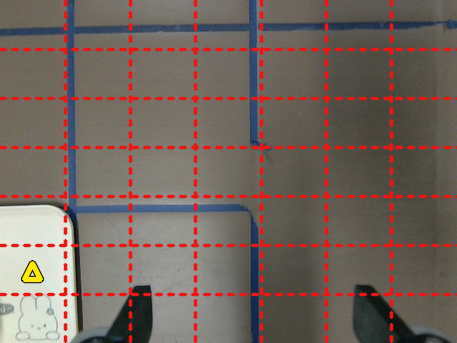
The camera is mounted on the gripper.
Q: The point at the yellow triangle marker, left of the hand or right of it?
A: Compared with the jaws, the point at the yellow triangle marker is off to the left.
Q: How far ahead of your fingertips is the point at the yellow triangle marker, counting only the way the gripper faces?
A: The forward offset of the point at the yellow triangle marker from the gripper's fingertips along the gripper's pointing direction is 26.7 centimetres.
